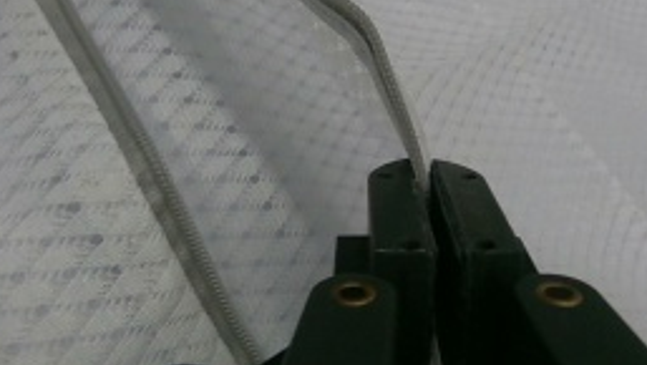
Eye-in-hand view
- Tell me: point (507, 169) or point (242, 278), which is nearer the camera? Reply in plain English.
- point (242, 278)
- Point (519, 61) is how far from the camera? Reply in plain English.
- Looks like 7.2 inches.
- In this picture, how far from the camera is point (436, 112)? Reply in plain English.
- 6.3 inches.
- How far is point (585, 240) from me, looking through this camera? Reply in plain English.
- Estimated at 6.4 inches.
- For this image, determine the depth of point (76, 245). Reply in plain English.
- It's 4.4 inches away.
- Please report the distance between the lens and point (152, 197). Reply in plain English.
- I'd estimate 4.7 inches.
